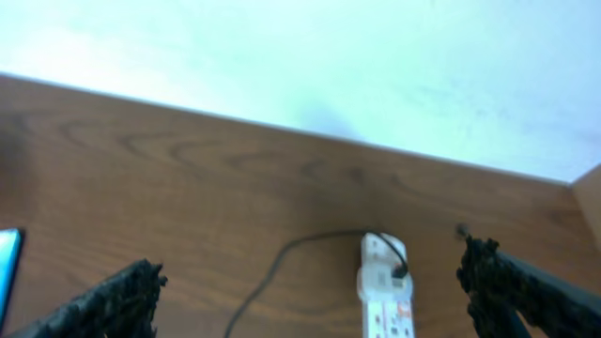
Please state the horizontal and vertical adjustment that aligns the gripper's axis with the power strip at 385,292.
right 112 millimetres and down 239 millimetres
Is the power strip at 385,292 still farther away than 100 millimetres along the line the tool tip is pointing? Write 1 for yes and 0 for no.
1
